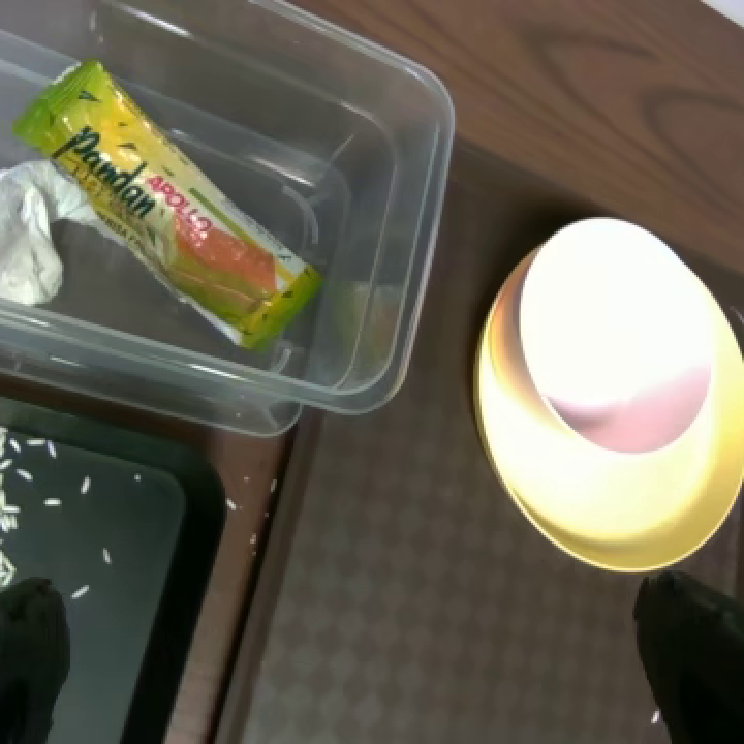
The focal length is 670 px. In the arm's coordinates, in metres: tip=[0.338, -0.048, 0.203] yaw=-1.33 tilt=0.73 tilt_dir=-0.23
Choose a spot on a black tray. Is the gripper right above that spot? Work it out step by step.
Black tray: pixel (151, 515)
Spot straight below the gripper: (159, 532)
Error right in the image ≈ -0.003 m
Error up in the image ≈ 0.007 m
Image right, in the arm's axes = (cos(yaw), sin(yaw)) = (cos(-1.33), sin(-1.33)) = (0.238, -0.971)
Image up, in the arm's axes = (-sin(yaw), cos(yaw)) = (0.971, 0.238)
Move = error right × image right + error up × image up = -0.003 × (0.238, -0.971) + 0.007 × (0.971, 0.238) = (0.006, 0.005) m
New position = tip + move = (0.338, -0.048) + (0.006, 0.005) = (0.344, -0.043) m
Distance to move = √(0.006² + 0.005²) = 0.008 m
Lined up (within 0.02 m)? 0.008 < 0.02, so yes
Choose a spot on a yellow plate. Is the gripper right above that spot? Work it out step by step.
Yellow plate: pixel (629, 507)
Spot straight below the gripper: (159, 532)
Error right in the image ≈ 0.252 m
Error up in the image ≈ 0.011 m
Image right, in the arm's axes = (cos(yaw), sin(yaw)) = (cos(-1.33), sin(-1.33)) = (0.238, -0.971)
Image up, in the arm's axes = (-sin(yaw), cos(yaw)) = (0.971, 0.238)
Move = error right × image right + error up × image up = 0.252 × (0.238, -0.971) + 0.011 × (0.971, 0.238) = (0.071, -0.242) m
New position = tip + move = (0.338, -0.048) + (0.071, -0.242) = (0.409, -0.290) m
Distance to move = √(0.071² + (-0.242)²) = 0.252 m
Lined up (within 0.02 m)? 0.252 ≥ 0.02, so no
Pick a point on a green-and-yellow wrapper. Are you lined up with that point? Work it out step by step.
Green-and-yellow wrapper: pixel (211, 255)
Spot straight below the gripper: (159, 532)
Error right in the image ≈ 0.013 m
Error up in the image ≈ 0.120 m
Image right, in the arm's axes = (cos(yaw), sin(yaw)) = (cos(-1.33), sin(-1.33)) = (0.238, -0.971)
Image up, in the arm's axes = (-sin(yaw), cos(yaw)) = (0.971, 0.238)
Move = error right × image right + error up × image up = 0.013 × (0.238, -0.971) + 0.120 × (0.971, 0.238) = (0.120, 0.016) m
New position = tip + move = (0.338, -0.048) + (0.120, 0.016) = (0.458, -0.032) m
Distance to move = √(0.120² + 0.016²) = 0.121 m
Lined up (within 0.02 m)? 0.121 ≥ 0.02, so no
